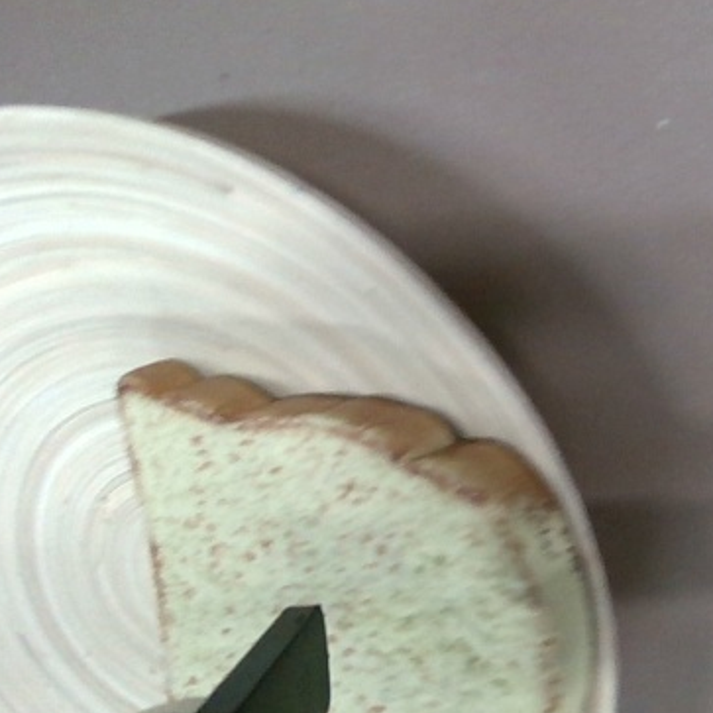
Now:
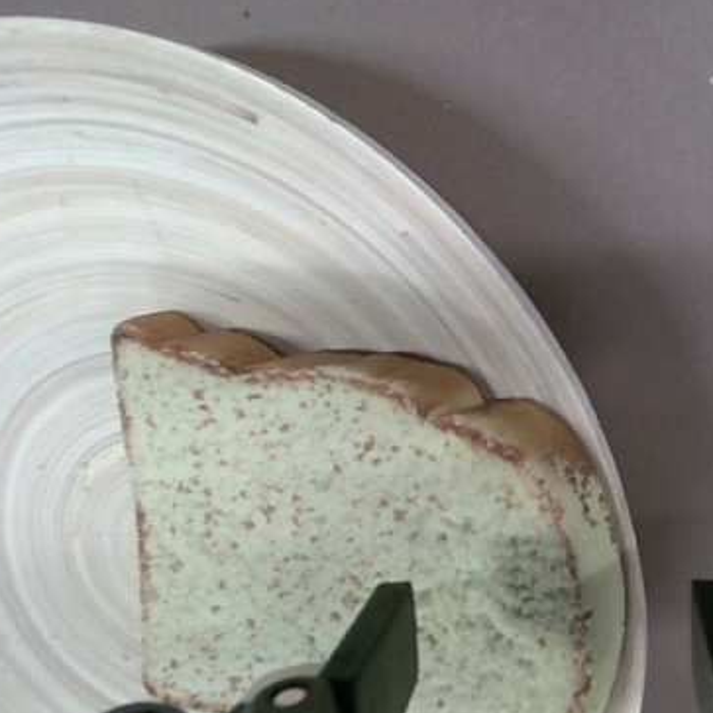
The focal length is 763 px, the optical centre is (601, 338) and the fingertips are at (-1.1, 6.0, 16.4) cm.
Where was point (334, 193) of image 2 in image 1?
[307, 254]
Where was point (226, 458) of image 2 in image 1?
[226, 497]
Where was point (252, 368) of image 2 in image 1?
[243, 416]
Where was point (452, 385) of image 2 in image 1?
[423, 430]
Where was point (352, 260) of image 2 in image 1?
[328, 312]
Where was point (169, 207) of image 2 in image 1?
[161, 266]
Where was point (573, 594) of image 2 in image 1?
[538, 622]
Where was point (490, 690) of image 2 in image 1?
[472, 706]
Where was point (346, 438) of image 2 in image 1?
[330, 480]
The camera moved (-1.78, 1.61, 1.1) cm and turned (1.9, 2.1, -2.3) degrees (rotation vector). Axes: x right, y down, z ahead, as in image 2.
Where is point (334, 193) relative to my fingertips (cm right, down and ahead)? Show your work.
Match in image 1: (307, 254)
Lens distortion: small
Without the rotation = (307, 254) rotated by (-1.9, -2.1, 2.3) degrees = (279, 266)
Parallax in y = 266 − 193 = 73 px
Pixels from centre = 266 − 338 = -72 px
Depth = (focal length × move down − pixels from centre × move ahead) ÷ parallax = (763 × 1.61 − (-72) × 1.1) ÷ 73 = (1228.43 − (-79.2)) ÷ 73 = 1307.63 ÷ 73 = 17.9 cm
Right of the camera = (x − centre x) × depth ÷ focal length = (334 − 601) × 17.9 ÷ 763 = -6.3 cm
Down from the camera = (y − centre y) × depth ÷ focal length = (193 − 338) × 17.9 ÷ 763 = -3.4 cm
Offset = (right, down, depth) − fingertips = (-6.3, -3.4, 17.9) − (-1.1, 6.0, 16.4) = (-5.2, -9.4, 1.5) cm
Between the fingers? no
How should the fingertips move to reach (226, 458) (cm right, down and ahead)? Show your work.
Match in image 1: (226, 497)
Lens distortion: small
Without the rotation = (226, 497) rotated by (-1.9, -2.1, 2.3) degrees = (181, 511)
Parallax in y = 511 − 458 = 53 px
Pixels from centre = 511 − 338 = 173 px
Depth = (focal length × move down − pixels from centre × move ahead) ÷ parallax = (763 × 1.61 − 173 × 1.1) ÷ 53 = (1228.43 − 190.3) ÷ 53 = 1038.13 ÷ 53 = 19.6 cm
Right of the camera = (x − centre x) × depth ÷ focal length = (226 − 601) × 19.6 ÷ 763 = -9.6 cm
Down from the camera = (y − centre y) × depth ÷ focal length = (458 − 338) × 19.6 ÷ 763 = 3.1 cm
Offset = (right, down, depth) − fingertips = (-9.6, 3.1, 19.6) − (-1.1, 6.0, 16.4) = (-8.5, -2.9, 3.2) cm
Between the fingers? no
